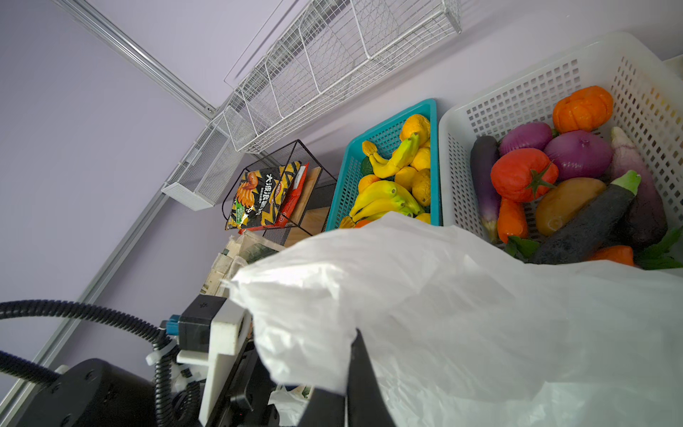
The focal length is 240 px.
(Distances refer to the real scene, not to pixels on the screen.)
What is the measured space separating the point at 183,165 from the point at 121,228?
0.217 meters

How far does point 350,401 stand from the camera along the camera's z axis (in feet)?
0.199

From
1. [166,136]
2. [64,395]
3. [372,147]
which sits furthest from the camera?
[166,136]

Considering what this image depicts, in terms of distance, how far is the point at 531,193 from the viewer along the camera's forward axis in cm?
34.8

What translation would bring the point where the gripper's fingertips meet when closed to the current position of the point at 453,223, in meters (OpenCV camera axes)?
(0.165, -0.024, 0.263)

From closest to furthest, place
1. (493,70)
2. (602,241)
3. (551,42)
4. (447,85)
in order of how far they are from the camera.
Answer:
1. (602,241)
2. (551,42)
3. (493,70)
4. (447,85)

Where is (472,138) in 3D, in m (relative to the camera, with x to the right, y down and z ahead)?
(0.266, -0.128, 0.496)

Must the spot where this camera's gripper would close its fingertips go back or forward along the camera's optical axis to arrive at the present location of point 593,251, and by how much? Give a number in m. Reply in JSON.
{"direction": "forward", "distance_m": 0.186}

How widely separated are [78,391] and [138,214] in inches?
23.99

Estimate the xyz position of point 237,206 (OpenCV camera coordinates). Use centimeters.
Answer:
(-29.6, 0.3, 66.5)

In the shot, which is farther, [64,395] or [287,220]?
[287,220]

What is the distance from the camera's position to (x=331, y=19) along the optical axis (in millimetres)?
462

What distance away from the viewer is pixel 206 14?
0.543 meters

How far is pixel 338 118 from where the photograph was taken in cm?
67.8

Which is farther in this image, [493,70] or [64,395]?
[493,70]

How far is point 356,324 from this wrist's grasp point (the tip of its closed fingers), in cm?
0.9

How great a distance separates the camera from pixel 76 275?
56.3 cm

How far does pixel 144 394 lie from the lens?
0.656ft

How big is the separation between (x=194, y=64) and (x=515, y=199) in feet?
2.724

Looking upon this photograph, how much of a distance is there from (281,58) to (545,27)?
501mm

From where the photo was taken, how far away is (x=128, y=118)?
26.29 inches

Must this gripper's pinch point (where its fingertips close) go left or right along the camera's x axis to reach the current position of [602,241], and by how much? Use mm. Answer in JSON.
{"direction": "right", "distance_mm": 304}

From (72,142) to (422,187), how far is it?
83.8 cm

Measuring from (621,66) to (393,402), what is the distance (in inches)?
20.26

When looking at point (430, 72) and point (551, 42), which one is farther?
point (430, 72)

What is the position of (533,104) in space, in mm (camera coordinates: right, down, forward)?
(342, -169, 432)

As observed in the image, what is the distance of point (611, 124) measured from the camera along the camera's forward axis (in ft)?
1.199
